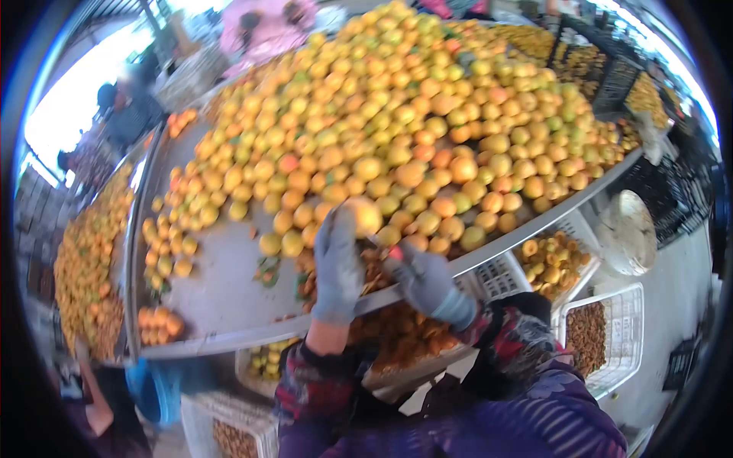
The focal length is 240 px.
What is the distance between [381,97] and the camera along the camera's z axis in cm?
49.0

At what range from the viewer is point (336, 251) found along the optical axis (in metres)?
0.25

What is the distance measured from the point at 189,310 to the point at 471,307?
23.84 inches

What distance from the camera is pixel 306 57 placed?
18.80 inches

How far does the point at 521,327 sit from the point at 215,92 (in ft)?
4.19

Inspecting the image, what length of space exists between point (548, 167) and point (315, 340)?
574 mm

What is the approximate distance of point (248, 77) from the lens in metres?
0.73

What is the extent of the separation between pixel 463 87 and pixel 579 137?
361 mm

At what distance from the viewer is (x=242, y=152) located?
50.3 cm

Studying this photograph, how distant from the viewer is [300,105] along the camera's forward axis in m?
0.50

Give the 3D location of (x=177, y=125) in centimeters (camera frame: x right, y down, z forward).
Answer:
(-86.2, -42.5, 71.4)

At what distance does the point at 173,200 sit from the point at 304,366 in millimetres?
610

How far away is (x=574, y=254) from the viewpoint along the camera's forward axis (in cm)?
56.3

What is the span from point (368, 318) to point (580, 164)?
721mm

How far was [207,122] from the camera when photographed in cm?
70.6

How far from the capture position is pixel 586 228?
1.761ft

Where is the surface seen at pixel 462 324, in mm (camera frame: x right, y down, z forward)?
(120, 137, 271)

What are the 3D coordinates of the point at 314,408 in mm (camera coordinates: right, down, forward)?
(-74, 244, 226)
